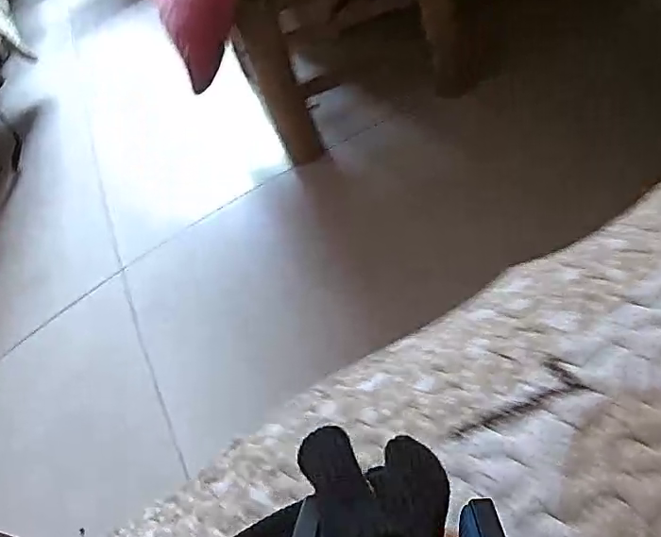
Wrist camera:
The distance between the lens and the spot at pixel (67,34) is 1513 millimeters.
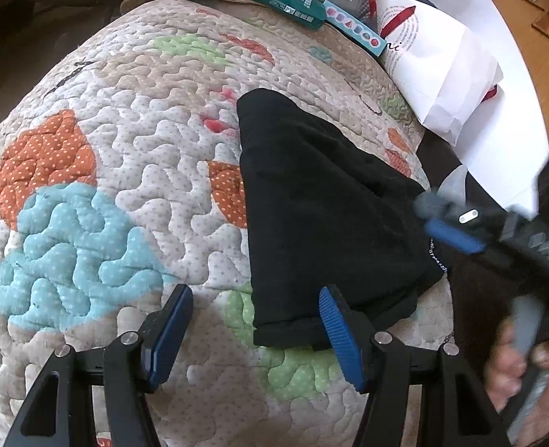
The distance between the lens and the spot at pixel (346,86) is 447 millimeters.
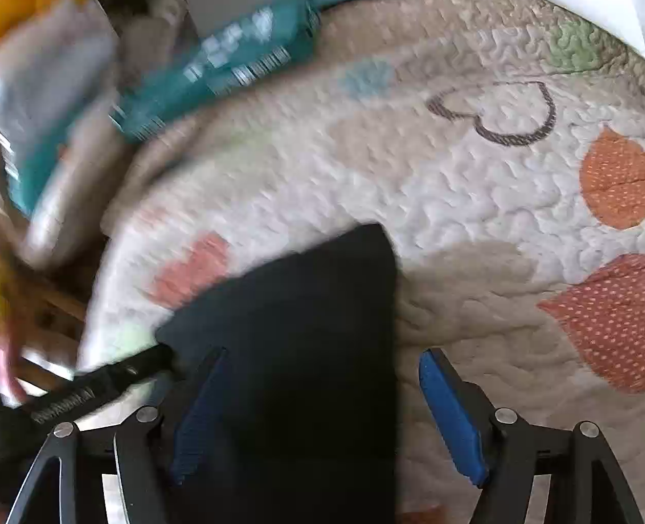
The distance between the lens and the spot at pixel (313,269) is 165 millimeters.
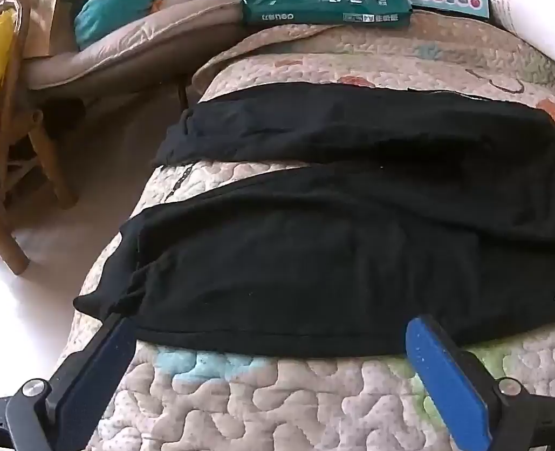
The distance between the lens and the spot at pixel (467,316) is 178 millimeters.
